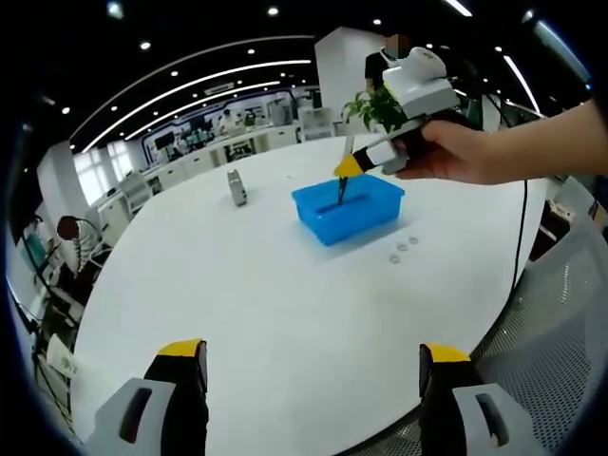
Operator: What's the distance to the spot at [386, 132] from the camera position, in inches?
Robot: 25 in
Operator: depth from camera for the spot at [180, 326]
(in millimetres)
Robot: 213 mm
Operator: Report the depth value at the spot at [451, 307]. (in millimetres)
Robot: 192 mm
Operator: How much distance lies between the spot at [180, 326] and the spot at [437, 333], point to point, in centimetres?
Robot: 32 cm
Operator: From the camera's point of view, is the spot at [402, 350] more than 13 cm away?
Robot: yes
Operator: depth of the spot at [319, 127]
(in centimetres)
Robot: 250 cm
